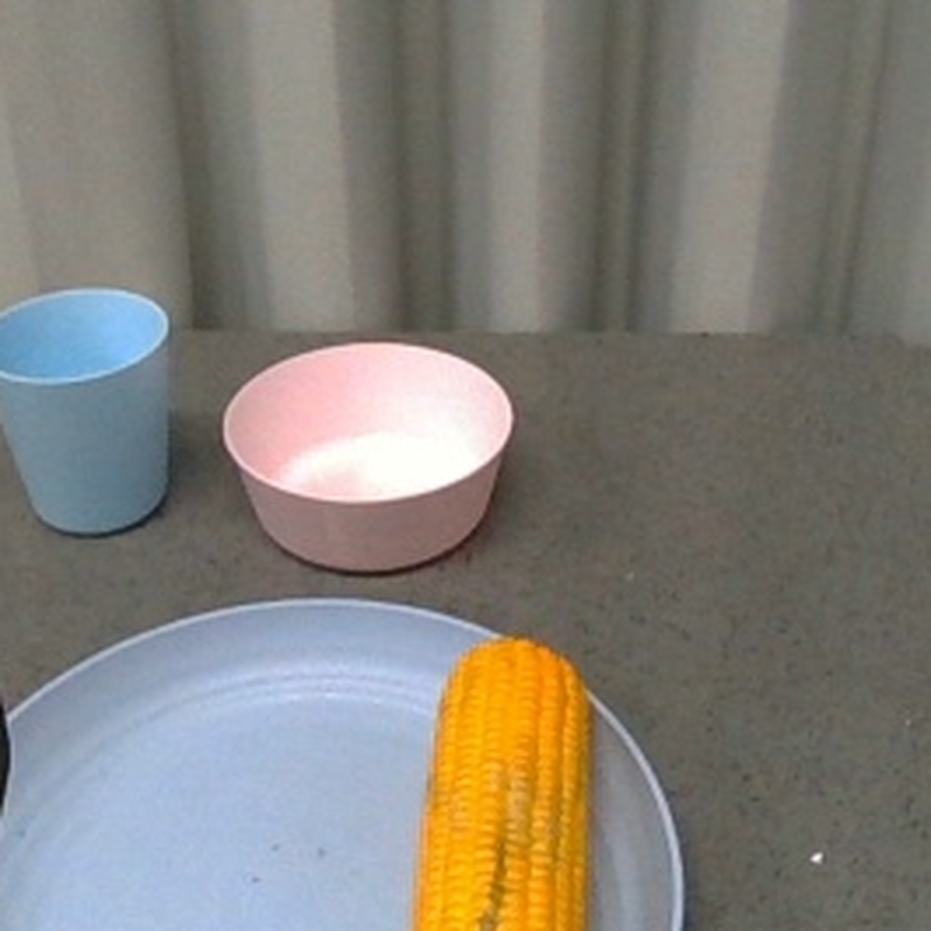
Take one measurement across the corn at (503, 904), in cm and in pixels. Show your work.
True size ≈ 4.5 cm
Edges: (419, 897), (587, 911)
Size in pixels = √((587 − 419)² + (911 − 897)²) = 169 px
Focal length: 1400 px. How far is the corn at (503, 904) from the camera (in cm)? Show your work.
Depth = focal length × true size / size in pixels = 1400 × 4.5 / 169 = 37.3 cm
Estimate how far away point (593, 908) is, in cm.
39.9
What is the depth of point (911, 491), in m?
0.618
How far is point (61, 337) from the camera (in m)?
0.606
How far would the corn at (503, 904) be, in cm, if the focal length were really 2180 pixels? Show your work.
Depth = focal length × true size / size in pixels = 2180 × 4.5 / 169 = 58.0 cm
